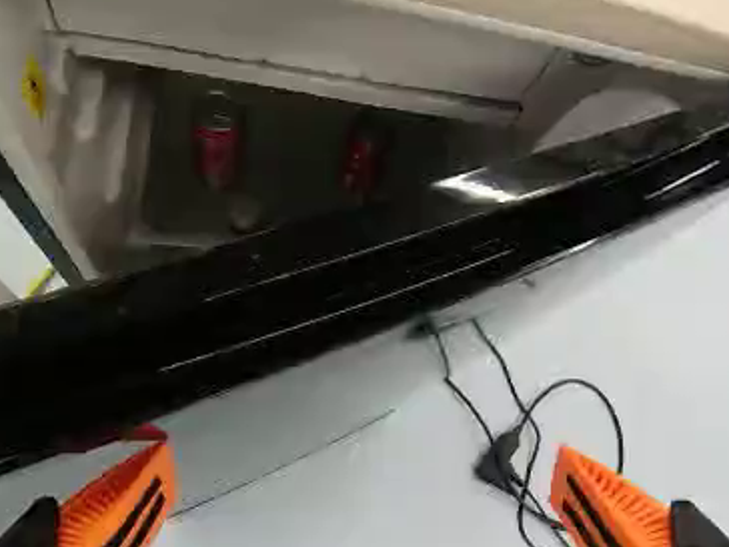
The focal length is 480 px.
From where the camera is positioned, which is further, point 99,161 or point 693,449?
point 693,449

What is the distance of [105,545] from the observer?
121 mm

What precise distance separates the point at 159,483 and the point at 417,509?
829mm

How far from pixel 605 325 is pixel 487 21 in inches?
43.82

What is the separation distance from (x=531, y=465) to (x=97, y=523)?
1013 millimetres

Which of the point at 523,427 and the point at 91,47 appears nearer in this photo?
the point at 91,47

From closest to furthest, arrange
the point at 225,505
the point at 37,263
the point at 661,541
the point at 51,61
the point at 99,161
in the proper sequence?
the point at 661,541 < the point at 51,61 < the point at 99,161 < the point at 225,505 < the point at 37,263

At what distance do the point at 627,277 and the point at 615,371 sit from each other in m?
0.28

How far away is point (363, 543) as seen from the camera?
2.690ft

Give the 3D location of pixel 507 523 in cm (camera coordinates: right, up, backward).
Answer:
(29.2, -50.6, -90.4)

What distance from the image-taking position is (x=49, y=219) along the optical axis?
0.38 metres

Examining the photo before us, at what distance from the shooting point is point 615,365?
114.0 centimetres

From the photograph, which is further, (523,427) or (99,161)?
(523,427)

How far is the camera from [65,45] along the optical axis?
0.35 metres

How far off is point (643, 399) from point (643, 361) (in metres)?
0.10

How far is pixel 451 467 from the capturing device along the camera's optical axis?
3.044ft

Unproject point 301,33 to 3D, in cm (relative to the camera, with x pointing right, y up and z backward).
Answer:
(-4.1, 15.2, -33.8)

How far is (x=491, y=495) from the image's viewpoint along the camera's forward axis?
3.025 ft

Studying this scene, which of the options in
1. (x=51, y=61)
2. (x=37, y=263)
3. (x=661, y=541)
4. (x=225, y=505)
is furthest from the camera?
(x=37, y=263)

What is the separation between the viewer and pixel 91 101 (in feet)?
1.37

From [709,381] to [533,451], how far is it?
1.853 ft

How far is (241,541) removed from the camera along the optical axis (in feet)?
2.53

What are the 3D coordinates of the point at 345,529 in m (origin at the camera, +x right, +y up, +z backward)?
(-0.035, -0.474, -0.823)
